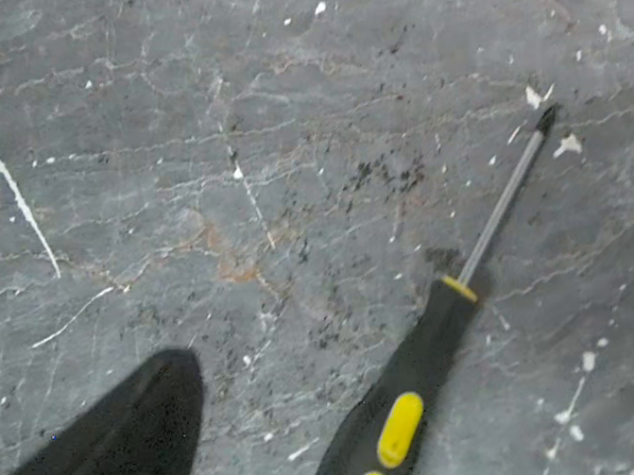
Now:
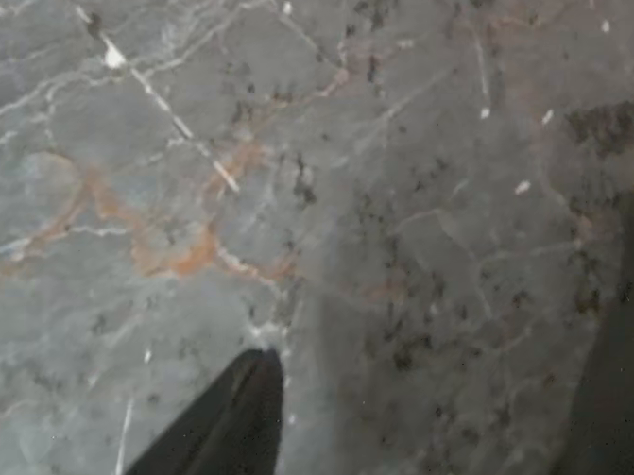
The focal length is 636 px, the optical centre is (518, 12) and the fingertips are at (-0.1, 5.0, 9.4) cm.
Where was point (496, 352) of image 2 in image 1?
[365, 349]
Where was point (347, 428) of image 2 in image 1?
[289, 370]
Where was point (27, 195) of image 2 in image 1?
[178, 227]
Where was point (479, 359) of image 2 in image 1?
[357, 350]
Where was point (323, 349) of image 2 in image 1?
[289, 331]
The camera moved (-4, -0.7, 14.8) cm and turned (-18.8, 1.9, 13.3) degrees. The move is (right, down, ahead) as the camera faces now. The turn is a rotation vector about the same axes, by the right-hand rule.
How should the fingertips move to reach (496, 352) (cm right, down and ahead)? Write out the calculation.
Same point in image 1: (365, 349)
Lens distortion: small, but non-square pixels can throw off triangulation
Depth ≈ 10.3 cm
Right of the camera ≈ -0.3 cm
Down from the camera ≈ 5.2 cm
From the fingertips = (right, down, depth) − fingertips = (-0.3, 5.2, 10.3) − (-0.1, 5.0, 9.4) = (-0.2, 0.2, 0.9) cm
Is that point where the fingertips would close? maybe
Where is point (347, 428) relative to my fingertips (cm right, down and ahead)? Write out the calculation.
Same point in image 1: (289, 370)
Lens distortion: small
Without the rotation = (289, 370) rotated by (18.8, -1.9, -13.3) degrees = (351, 173)
Disparity in y = 173 − 428 = -255 px
Pixels from centre = 173 − 12 = 161 px
Depth = (focal length × move down − pixels from centre × move ahead) ÷ disparity = (636 × (-0.7) − 161 × 14.8) ÷ (-255) = (-445.2 − 2382.8) ÷ (-255) = -2828 ÷ (-255) = 11.1 cm
Right of the camera ≈ -3.0 cm
Down from the camera ≈ 6.8 cm
From the fingertips = (right, down, depth) − fingertips = (-3.0, 6.8, 11.1) − (-0.1, 5.0, 9.4) = (-2.9, 1.8, 1.7) cm
Is that point where the fingertips would close? no
